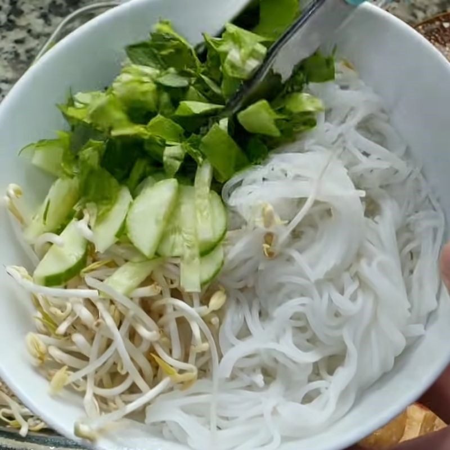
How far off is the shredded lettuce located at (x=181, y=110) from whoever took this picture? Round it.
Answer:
approx. 43 cm
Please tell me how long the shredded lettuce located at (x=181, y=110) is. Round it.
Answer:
approx. 12 cm
